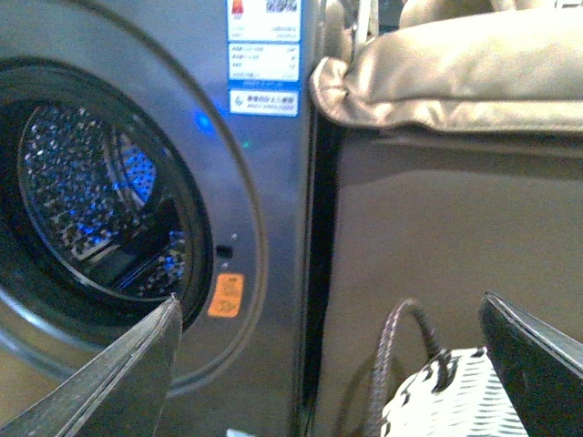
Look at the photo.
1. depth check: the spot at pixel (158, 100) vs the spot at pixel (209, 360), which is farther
The spot at pixel (209, 360)
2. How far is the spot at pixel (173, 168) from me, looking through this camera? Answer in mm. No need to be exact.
Approx. 383mm
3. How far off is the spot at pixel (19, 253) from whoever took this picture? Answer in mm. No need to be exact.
Approx. 552mm
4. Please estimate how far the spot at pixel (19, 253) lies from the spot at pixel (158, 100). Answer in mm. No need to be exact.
Approx. 390mm
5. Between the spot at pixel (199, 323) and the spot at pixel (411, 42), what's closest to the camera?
The spot at pixel (411, 42)
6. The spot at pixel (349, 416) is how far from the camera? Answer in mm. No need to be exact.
Approx. 476mm
